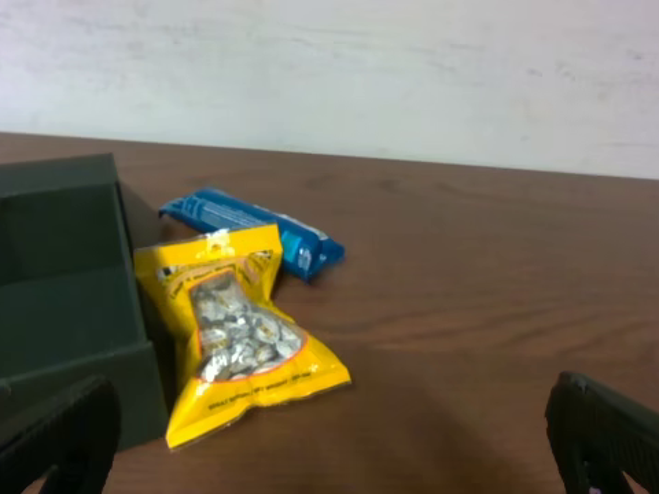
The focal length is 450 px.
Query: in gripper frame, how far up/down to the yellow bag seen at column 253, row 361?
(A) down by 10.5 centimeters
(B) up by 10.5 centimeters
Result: A
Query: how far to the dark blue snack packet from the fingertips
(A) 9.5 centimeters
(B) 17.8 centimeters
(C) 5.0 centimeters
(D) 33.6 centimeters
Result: D
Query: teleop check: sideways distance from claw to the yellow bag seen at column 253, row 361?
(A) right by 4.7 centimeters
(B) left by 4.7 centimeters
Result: B
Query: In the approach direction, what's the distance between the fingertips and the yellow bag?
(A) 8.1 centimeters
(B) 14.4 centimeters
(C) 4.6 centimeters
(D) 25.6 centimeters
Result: B
